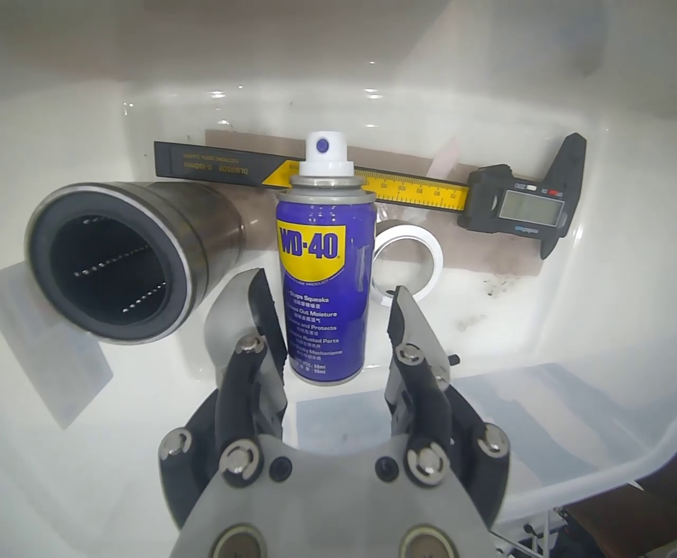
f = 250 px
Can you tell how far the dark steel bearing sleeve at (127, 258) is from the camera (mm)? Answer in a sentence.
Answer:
The distance from the camera to the dark steel bearing sleeve at (127, 258) is 88 mm.
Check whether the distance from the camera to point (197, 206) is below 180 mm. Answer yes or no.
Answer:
Yes.
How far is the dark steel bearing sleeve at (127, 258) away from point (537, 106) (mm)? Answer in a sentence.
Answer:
The dark steel bearing sleeve at (127, 258) and point (537, 106) sit about 214 mm from each other.
